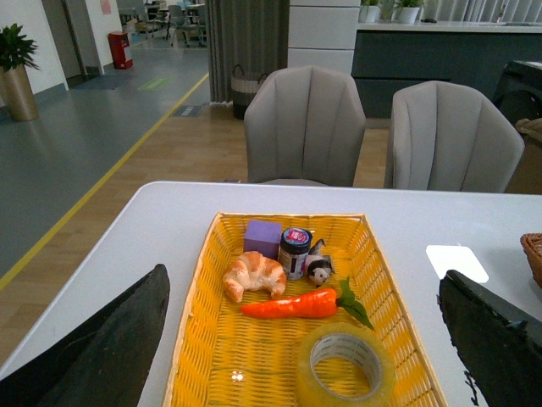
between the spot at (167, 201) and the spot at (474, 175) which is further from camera The spot at (474, 175)
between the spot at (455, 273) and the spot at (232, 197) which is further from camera The spot at (232, 197)
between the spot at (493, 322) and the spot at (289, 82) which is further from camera The spot at (289, 82)
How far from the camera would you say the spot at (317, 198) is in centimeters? 81.5 centimeters
